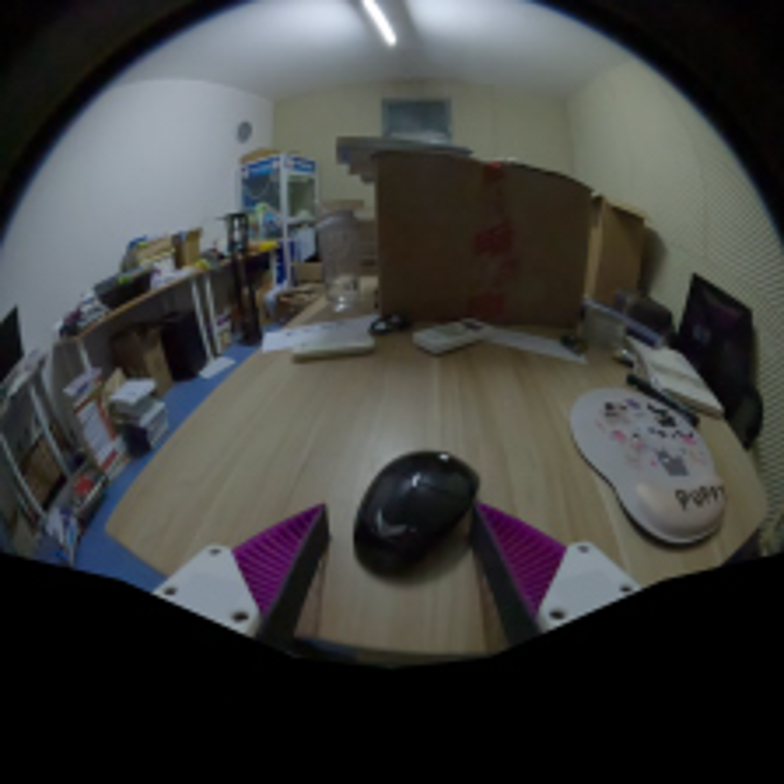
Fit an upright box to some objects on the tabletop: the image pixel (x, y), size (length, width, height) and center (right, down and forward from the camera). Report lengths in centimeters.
1. black computer mouse: [418, 498]; [8.9, 5.8, 3.4]; [1.3, 7.8, 19.1] cm

